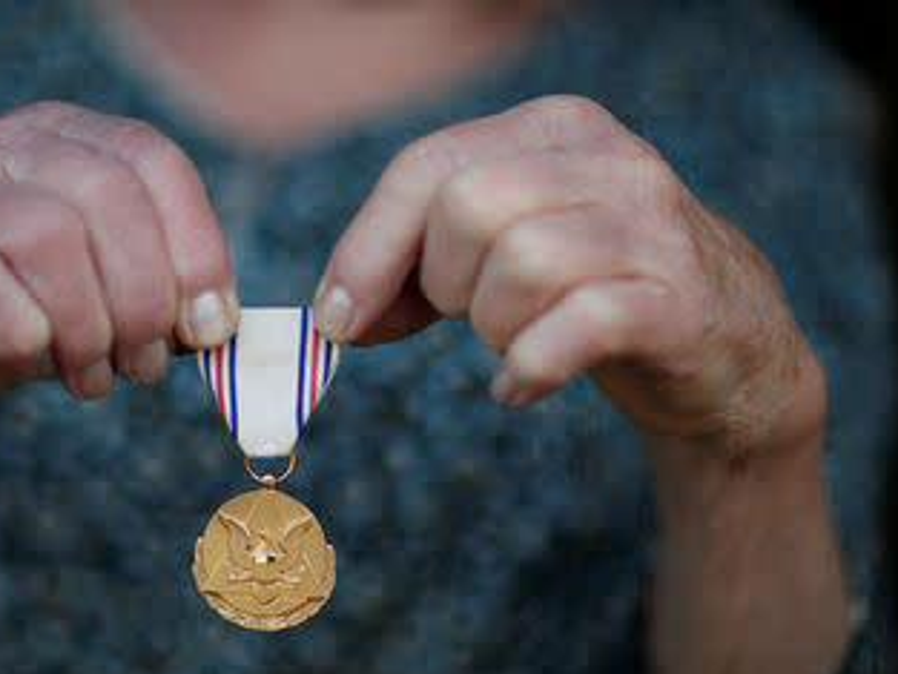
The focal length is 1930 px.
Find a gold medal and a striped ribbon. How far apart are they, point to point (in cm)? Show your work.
Gold medal: at (265, 557), depth ≈ 48.8 cm
Striped ribbon: at (271, 377), depth ≈ 47.2 cm
Offset in the image plane ≈ 4.5 cm
Depth offset = 48.8 - 47.2 = 1.6 cm
Total distance = sqrt(offset in the image plane^2 + depth offset^2) = sqrt(4.5^2 + 1.6^2) = 4.8 cm
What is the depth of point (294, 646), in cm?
61.1
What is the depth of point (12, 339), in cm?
43.1
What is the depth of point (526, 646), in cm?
62.4
